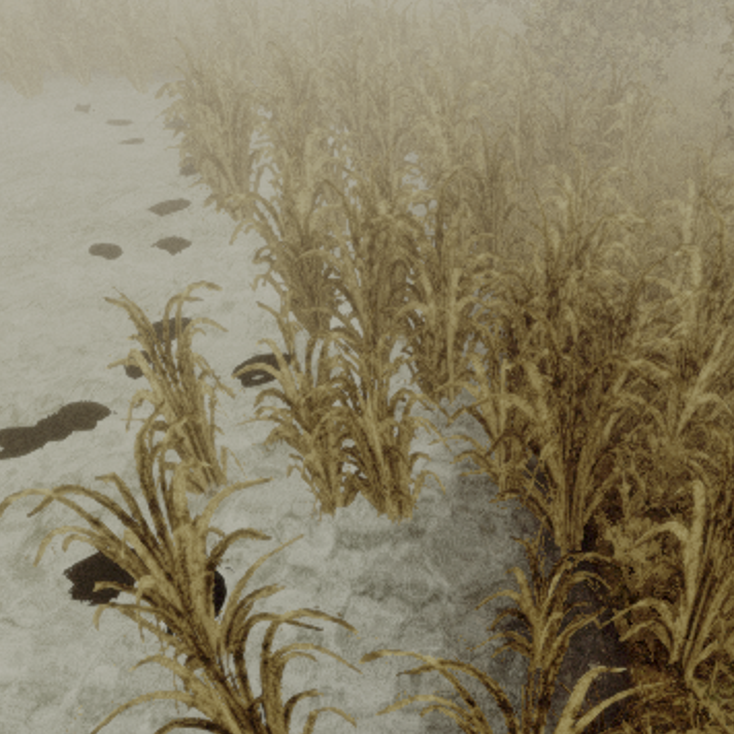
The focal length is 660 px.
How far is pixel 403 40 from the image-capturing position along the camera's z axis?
11.6 metres

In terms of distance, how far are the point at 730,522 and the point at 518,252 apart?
4.71m

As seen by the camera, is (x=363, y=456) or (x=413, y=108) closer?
(x=363, y=456)

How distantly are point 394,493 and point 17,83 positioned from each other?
1242 cm

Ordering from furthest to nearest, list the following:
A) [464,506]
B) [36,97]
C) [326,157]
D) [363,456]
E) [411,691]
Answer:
[36,97] > [326,157] > [464,506] > [363,456] > [411,691]

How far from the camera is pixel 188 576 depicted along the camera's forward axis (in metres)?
4.00

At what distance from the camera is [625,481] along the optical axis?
479 cm

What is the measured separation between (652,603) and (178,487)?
97.5 inches

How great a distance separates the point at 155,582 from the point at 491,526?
7.72 feet

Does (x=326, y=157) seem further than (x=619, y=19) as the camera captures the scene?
No

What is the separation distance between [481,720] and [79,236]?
324 inches

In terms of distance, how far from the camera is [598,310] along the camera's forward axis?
5.29 meters

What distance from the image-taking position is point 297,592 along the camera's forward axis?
4.75 meters

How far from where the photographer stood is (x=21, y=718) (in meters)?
4.41

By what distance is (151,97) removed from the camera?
43.3ft

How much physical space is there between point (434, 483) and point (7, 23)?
41.5 ft

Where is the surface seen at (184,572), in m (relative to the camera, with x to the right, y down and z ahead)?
(-0.97, 1.10, 3.94)

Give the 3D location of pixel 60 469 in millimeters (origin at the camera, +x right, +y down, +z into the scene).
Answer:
(-2478, 795, 5932)

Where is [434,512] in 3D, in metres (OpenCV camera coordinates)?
(0.53, 1.06, 5.05)

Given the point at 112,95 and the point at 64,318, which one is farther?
the point at 112,95

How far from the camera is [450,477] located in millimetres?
5276

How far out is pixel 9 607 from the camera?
5.00 meters

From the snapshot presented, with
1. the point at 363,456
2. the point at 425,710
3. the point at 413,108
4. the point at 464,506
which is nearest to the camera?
the point at 425,710
